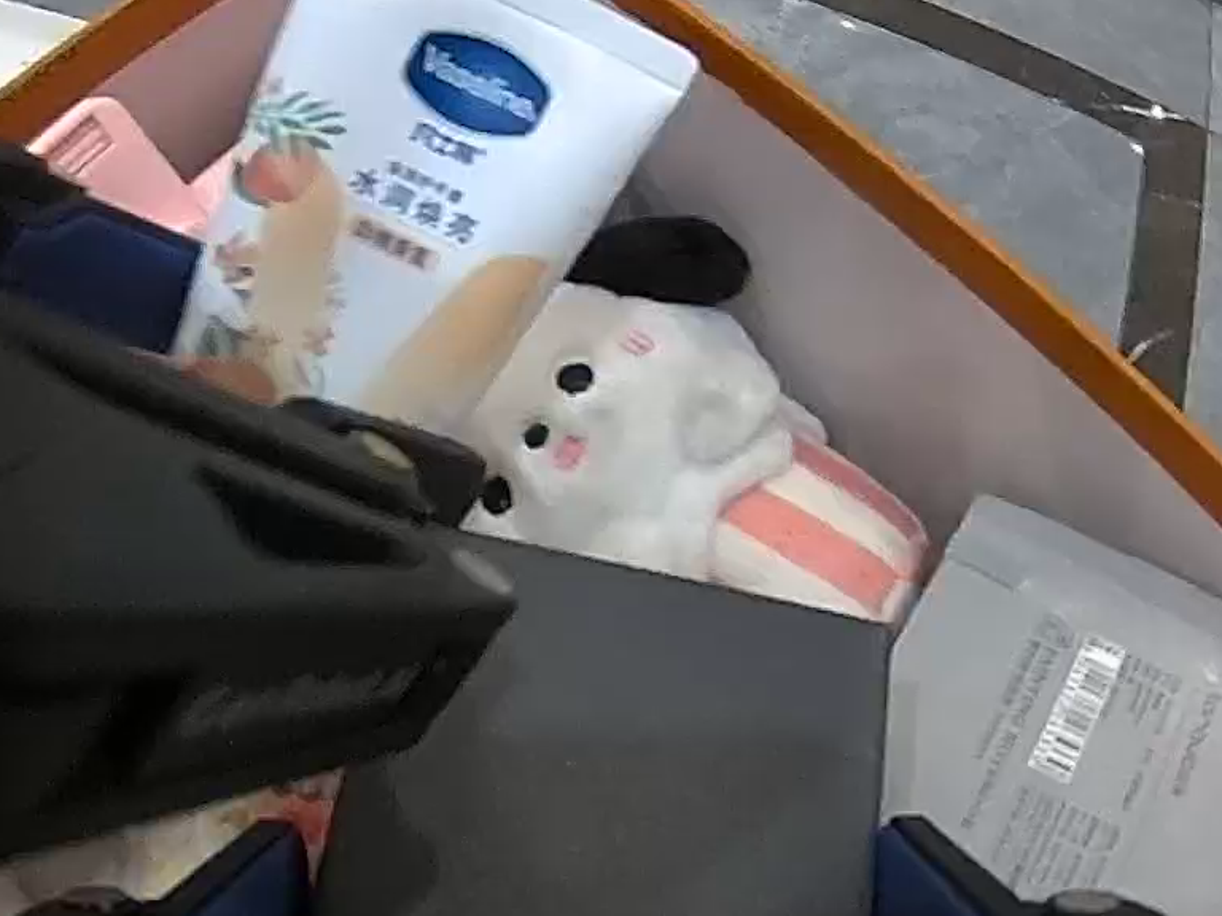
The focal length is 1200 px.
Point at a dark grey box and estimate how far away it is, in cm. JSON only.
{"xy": [616, 834], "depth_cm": 12.6}
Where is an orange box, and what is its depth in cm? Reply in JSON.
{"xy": [1093, 349], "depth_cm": 18.6}
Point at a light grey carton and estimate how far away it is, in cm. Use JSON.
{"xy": [1109, 714], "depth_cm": 19.3}
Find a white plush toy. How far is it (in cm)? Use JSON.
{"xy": [632, 428], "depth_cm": 22.2}
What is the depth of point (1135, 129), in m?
0.88
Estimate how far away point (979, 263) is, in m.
0.19
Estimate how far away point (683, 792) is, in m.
0.13
